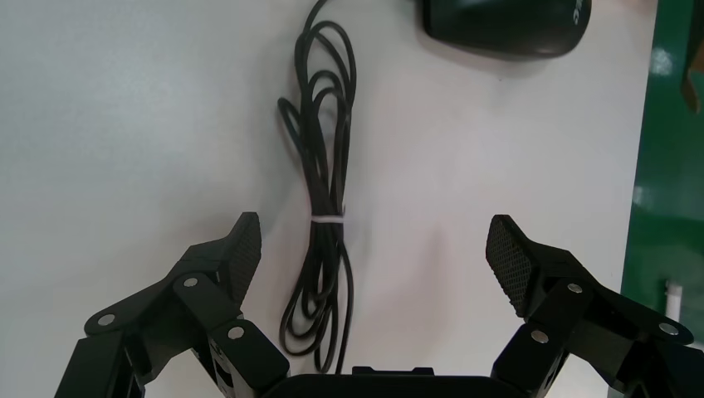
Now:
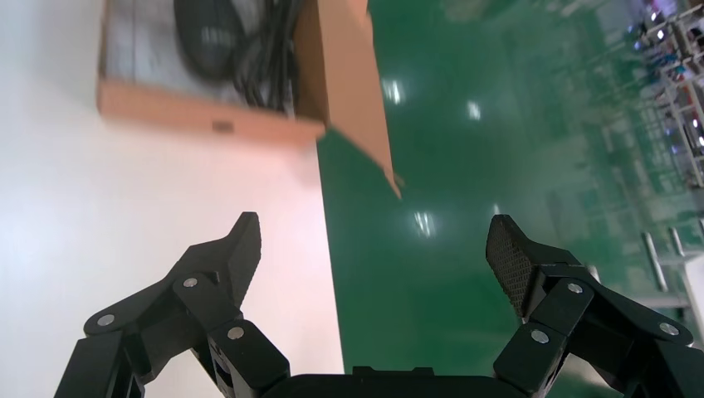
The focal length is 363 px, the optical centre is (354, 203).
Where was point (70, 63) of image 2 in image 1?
out of view
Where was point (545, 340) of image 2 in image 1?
on the gripper
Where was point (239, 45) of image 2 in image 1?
out of view
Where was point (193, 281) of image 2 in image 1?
on the gripper
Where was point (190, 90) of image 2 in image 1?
out of view
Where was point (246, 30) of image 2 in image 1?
out of view
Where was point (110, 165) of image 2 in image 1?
out of view
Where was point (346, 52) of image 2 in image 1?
out of view
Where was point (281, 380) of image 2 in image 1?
on the gripper
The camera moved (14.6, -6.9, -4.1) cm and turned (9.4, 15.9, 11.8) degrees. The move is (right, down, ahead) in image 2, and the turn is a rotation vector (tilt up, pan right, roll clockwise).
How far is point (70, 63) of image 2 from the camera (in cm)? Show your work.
In image 1: out of view, so can't triangulate
Estimated depth ≈ 26.9 cm
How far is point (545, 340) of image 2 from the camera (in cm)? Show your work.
In image 1: it moves with the camera, so can't triangulate
Estimated depth ≈ 8.2 cm
